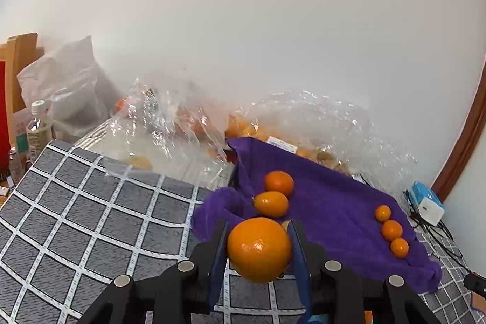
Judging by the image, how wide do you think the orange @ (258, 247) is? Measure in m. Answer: Best guess: 0.029 m.
